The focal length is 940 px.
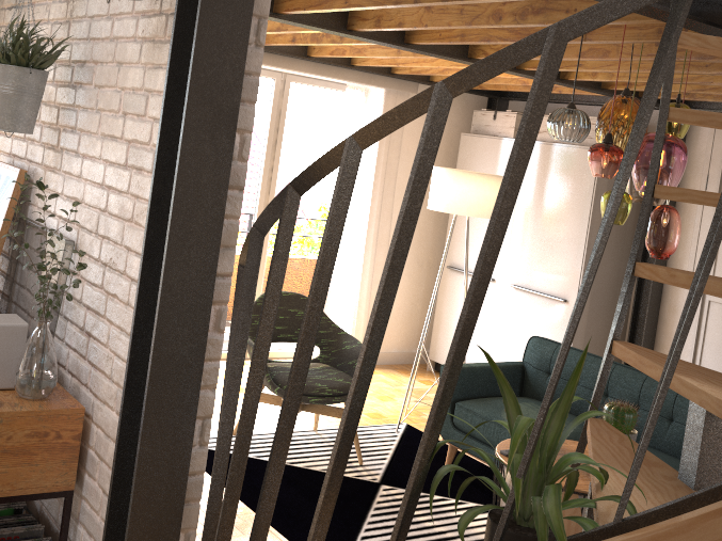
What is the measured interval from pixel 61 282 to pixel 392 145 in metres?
4.98

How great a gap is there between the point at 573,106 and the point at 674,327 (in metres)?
3.09

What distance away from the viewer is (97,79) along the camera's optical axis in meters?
2.83

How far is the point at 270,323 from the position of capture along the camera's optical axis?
2.31 metres

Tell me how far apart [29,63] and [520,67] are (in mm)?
3457

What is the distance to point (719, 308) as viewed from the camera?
6.40 m

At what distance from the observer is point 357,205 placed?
24.4 ft

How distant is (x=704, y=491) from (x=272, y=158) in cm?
581

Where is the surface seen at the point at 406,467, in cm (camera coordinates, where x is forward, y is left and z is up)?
(552, -26, -112)

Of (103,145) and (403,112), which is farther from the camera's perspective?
(103,145)

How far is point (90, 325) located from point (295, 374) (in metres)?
0.86

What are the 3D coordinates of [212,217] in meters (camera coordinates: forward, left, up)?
(2.18, 0.34, 0.12)

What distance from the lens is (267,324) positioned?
91.2 inches

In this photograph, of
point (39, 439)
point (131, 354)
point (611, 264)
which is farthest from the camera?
point (611, 264)

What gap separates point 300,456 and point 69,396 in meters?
2.85

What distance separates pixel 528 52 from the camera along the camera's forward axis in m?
1.78

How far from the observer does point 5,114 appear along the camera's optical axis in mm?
2868

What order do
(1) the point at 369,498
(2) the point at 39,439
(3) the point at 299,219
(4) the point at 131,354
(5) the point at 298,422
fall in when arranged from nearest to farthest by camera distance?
(4) the point at 131,354 < (2) the point at 39,439 < (1) the point at 369,498 < (5) the point at 298,422 < (3) the point at 299,219

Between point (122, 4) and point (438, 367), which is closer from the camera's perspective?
point (122, 4)

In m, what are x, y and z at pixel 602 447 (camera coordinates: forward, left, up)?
(2.45, -0.61, -0.45)

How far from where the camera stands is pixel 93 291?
275 centimetres

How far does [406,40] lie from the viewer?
5.14m

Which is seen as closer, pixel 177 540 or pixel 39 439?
pixel 177 540
